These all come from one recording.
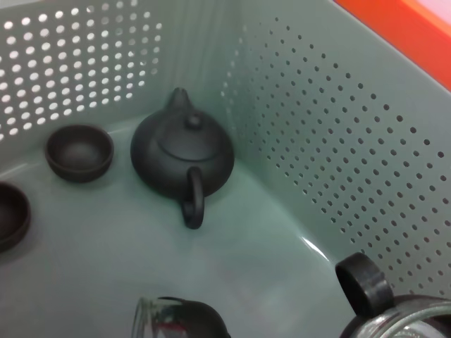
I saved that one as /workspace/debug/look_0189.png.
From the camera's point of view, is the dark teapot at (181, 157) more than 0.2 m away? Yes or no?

yes

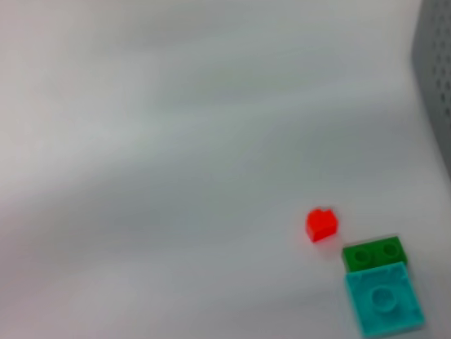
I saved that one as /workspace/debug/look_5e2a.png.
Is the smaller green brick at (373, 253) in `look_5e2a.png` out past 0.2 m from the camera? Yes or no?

yes

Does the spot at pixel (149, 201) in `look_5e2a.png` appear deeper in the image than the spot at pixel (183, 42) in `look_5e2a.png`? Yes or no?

no

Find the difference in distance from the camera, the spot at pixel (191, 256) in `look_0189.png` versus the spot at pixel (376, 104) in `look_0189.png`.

approximately 0.058 m

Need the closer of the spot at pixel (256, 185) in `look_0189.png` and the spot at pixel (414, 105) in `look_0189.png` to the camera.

the spot at pixel (414, 105) in `look_0189.png`

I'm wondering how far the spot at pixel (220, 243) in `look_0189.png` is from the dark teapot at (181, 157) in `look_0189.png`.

approximately 0.073 m

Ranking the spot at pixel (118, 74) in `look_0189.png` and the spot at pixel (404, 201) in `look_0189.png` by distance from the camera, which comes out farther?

the spot at pixel (118, 74) in `look_0189.png`

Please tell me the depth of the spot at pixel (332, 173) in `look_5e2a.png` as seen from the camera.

approximately 0.312 m

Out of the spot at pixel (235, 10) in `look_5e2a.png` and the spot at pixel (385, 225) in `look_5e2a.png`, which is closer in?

the spot at pixel (385, 225) in `look_5e2a.png`

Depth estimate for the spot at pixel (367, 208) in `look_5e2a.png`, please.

approximately 0.297 m

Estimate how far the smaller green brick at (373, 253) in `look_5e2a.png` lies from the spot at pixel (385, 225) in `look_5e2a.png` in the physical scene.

approximately 0.025 m

